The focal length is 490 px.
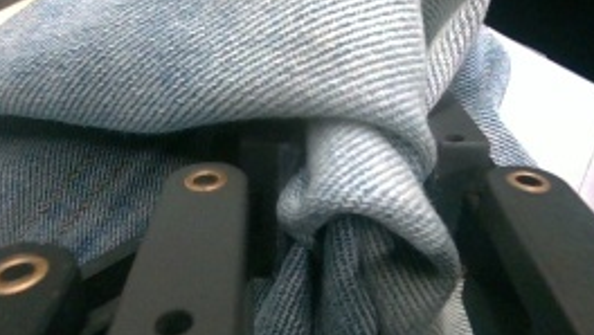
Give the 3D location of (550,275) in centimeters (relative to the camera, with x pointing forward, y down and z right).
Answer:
(6.0, 1.3, 3.1)

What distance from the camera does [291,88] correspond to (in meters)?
0.07

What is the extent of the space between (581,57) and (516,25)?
8.4 cm

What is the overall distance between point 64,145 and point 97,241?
2.1 centimetres

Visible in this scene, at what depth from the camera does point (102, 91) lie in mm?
72

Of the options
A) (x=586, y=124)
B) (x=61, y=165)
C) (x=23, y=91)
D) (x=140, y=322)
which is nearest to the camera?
(x=140, y=322)

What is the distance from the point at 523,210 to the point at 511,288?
1.2 centimetres

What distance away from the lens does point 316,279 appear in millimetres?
81

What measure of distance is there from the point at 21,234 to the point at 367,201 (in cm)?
7.3

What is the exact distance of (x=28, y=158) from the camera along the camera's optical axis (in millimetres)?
97

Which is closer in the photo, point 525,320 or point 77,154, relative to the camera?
point 525,320

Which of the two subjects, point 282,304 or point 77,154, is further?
point 77,154

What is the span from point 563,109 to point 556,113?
0.039ft

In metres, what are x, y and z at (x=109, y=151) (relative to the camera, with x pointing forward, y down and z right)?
(0.101, -0.003, -0.038)

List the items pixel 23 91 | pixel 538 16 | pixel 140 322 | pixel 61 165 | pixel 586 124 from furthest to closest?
1. pixel 538 16
2. pixel 586 124
3. pixel 61 165
4. pixel 23 91
5. pixel 140 322

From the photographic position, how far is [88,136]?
0.10 meters

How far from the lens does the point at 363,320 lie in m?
0.07

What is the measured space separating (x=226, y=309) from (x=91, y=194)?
5.8 cm

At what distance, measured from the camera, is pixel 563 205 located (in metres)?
0.07

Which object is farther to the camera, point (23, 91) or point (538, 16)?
point (538, 16)

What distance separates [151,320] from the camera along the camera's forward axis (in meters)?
0.05

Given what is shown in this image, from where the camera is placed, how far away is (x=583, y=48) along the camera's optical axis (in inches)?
22.19

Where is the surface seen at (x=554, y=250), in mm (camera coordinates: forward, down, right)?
(64, 11, 34)
